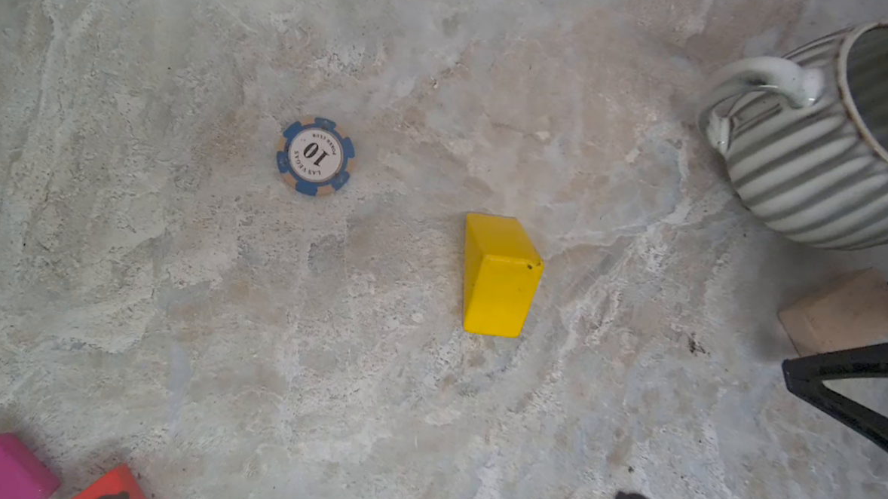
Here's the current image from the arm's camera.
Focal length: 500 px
Which way in the image should the magenta block at 0,488 be dragged so it ends up nearer the blue poker chip at 316,151, left or right? -> Right.
If something is placed just left of the blue poker chip at 316,151 in the picture, is it on the side of the blue poker chip at 316,151 that faces the plain tan block at 849,315? -> No.
To tow the striped mug over to the magenta block at 0,488, which way should the robot drag it, right or left? -> Left.
If the image is split into two equal columns numbered 0 and 1 from the right, which holds the plain tan block at 849,315, column 0 or column 1? -> Column 0.
